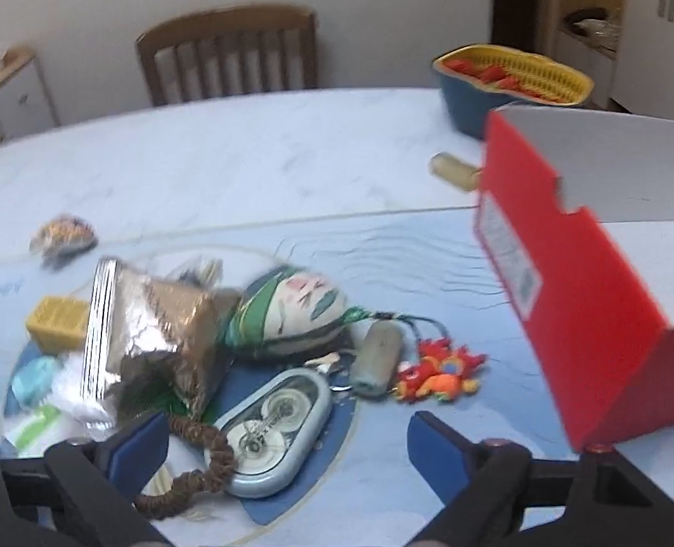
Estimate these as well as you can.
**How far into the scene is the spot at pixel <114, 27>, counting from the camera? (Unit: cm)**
103.4 centimetres

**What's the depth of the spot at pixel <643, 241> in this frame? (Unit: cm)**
36.7 centimetres

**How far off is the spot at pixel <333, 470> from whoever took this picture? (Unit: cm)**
23.2 centimetres

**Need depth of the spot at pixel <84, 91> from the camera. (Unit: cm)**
113.1 centimetres

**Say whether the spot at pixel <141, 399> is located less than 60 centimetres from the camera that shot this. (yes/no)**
Yes

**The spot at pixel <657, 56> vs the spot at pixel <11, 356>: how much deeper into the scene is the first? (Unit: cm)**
141.9 centimetres

